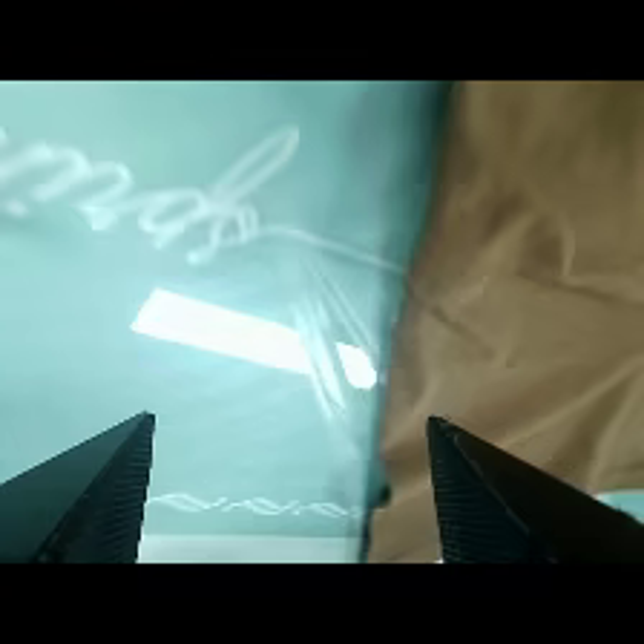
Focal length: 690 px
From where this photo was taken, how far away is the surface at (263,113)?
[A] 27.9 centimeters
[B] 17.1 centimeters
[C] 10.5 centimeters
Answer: [B] 17.1 centimeters
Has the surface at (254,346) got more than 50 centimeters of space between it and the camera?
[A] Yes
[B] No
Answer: [B] No
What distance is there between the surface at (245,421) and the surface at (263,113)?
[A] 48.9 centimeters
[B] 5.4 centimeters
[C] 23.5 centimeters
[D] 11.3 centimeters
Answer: [D] 11.3 centimeters
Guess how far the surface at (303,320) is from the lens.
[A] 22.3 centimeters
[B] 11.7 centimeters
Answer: [A] 22.3 centimeters
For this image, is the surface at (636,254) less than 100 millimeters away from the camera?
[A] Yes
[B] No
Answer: [B] No
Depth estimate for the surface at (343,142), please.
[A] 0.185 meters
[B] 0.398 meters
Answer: [A] 0.185 meters
